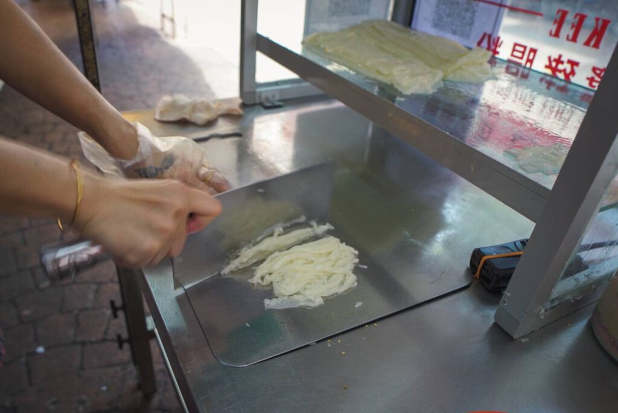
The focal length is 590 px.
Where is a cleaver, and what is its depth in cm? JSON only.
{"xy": [254, 219], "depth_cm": 73.0}
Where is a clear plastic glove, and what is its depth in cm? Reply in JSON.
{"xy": [159, 160], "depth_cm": 78.2}
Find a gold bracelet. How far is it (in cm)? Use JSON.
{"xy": [79, 192], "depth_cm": 53.1}
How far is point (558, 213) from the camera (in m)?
0.567
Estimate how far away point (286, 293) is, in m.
0.667
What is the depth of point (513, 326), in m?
0.631
